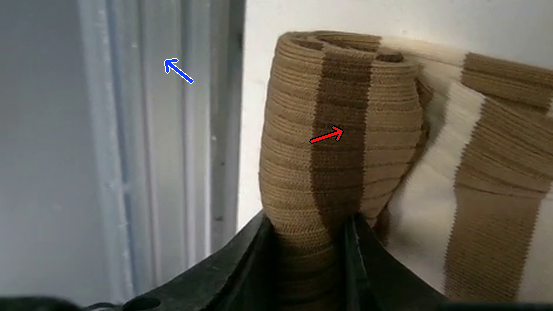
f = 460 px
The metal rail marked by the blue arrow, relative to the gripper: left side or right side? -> left
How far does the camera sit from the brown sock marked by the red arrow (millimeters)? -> ~120 mm
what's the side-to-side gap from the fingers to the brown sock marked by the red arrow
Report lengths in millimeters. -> right by 9 mm
